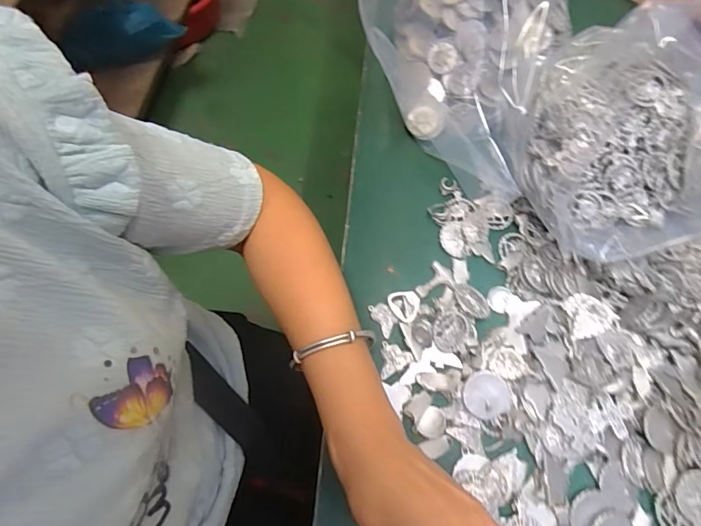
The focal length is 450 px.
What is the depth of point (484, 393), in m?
0.368
